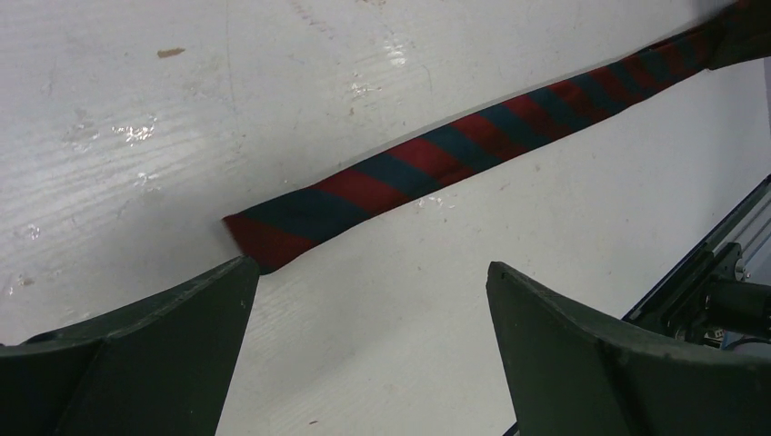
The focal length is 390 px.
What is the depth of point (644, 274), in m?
0.425
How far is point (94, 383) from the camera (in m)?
0.068
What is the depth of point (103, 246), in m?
0.186
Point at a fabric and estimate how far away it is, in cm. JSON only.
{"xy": [287, 224], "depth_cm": 22.7}
